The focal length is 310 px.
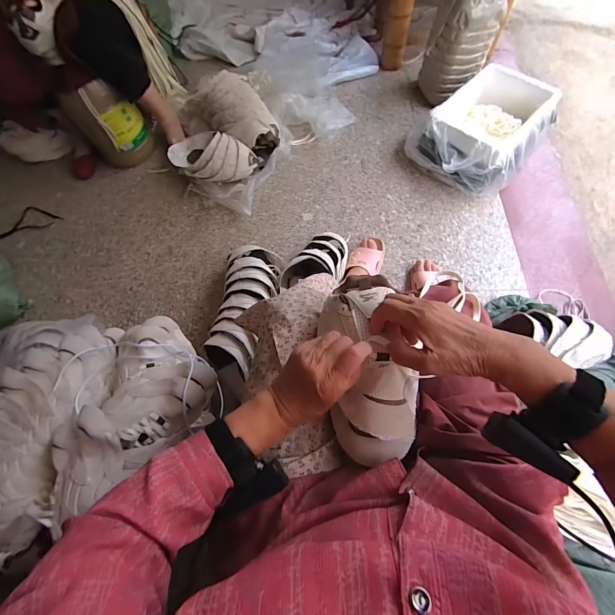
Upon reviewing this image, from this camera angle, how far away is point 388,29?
118.9 cm

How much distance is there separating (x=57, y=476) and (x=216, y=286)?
0.56m

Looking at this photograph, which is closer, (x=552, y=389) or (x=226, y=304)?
(x=552, y=389)

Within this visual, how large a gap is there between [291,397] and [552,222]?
1041 mm

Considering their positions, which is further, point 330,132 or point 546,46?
point 546,46

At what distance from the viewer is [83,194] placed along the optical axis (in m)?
1.08

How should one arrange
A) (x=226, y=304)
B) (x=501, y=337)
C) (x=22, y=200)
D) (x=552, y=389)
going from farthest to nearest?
(x=22, y=200)
(x=226, y=304)
(x=501, y=337)
(x=552, y=389)

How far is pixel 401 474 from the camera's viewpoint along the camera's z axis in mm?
316

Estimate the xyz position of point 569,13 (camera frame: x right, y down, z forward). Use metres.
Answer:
(1.252, -1.405, 1.480)

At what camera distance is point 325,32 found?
136.1cm

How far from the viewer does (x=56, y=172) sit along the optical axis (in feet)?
3.69

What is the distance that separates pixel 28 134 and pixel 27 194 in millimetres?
201

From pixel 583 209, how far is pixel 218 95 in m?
1.26

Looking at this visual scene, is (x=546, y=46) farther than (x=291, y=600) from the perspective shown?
Yes

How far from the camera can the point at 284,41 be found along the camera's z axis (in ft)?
4.36

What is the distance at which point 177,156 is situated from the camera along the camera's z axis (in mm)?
1068

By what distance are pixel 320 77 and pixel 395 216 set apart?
72.0cm

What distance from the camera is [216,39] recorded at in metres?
1.35

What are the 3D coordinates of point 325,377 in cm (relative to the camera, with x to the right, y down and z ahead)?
(1.8, 7.1, 31.5)

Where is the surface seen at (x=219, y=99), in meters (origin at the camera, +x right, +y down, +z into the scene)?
(-0.303, -0.721, 1.071)

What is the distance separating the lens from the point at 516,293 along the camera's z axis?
869 millimetres

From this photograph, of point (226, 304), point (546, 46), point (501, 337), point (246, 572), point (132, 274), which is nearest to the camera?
point (246, 572)

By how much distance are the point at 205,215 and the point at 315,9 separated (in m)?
1.21
